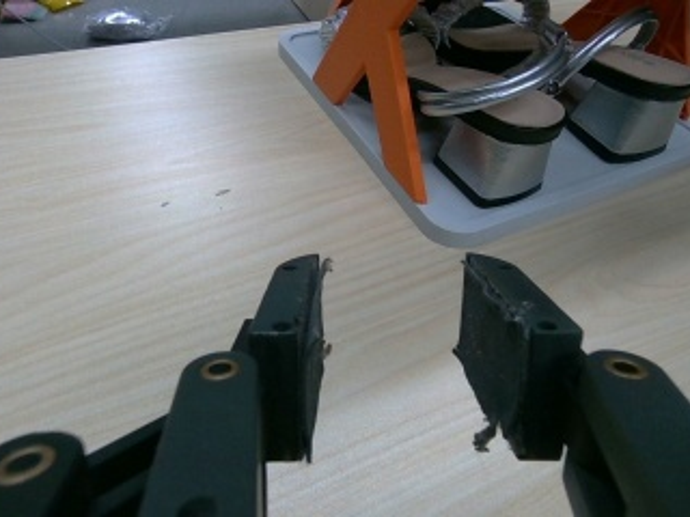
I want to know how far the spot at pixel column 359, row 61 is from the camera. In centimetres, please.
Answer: Approx. 27.2 centimetres
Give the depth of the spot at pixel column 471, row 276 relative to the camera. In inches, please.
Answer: Approx. 3.9 inches
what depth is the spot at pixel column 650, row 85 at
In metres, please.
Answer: Approx. 0.262 metres
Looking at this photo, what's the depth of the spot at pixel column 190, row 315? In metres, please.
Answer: Approx. 0.220 metres
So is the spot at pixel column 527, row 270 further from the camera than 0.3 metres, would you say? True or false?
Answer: False
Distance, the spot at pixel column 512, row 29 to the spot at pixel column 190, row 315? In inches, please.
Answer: Approx. 13.7 inches
